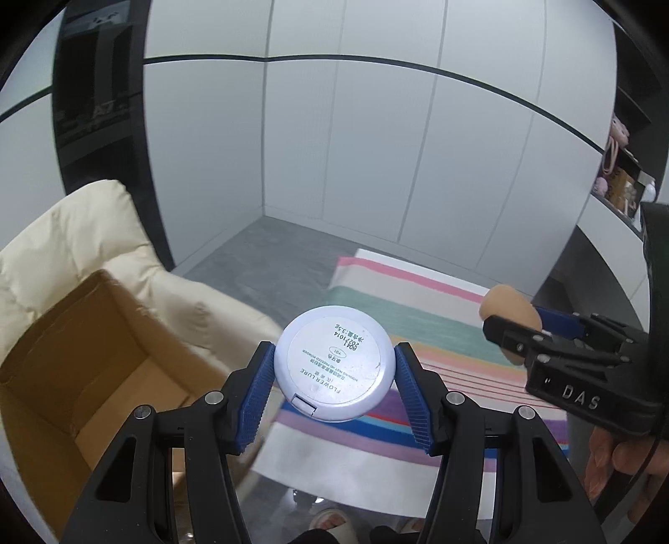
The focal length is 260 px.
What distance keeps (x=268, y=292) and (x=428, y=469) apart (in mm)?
994

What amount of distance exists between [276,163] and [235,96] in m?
0.502

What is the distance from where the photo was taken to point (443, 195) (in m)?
1.134

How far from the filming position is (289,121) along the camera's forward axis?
1.196m

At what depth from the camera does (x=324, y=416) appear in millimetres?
99

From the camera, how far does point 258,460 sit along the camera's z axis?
27.4 centimetres

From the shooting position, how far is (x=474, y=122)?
0.849 meters

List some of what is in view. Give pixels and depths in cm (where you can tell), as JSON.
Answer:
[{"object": "open cardboard box", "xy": [84, 360]}, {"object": "round white powder compact", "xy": [335, 362], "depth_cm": 10.9}, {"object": "puff", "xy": [504, 308], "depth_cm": 16.1}, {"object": "cream armchair", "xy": [67, 234]}]

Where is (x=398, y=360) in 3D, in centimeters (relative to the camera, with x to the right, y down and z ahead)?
(2.9, 3.4, 10.8)

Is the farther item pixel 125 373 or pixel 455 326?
pixel 455 326

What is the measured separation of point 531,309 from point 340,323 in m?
0.168

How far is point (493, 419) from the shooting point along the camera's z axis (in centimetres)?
6.4

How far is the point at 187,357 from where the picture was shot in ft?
0.708

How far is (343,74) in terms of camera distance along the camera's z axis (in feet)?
3.063

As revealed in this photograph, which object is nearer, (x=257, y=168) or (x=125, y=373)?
(x=125, y=373)

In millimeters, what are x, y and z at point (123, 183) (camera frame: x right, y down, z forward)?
(-774, -369, 660)

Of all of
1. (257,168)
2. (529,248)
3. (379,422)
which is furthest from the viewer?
(257,168)

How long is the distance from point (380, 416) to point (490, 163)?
1154 mm
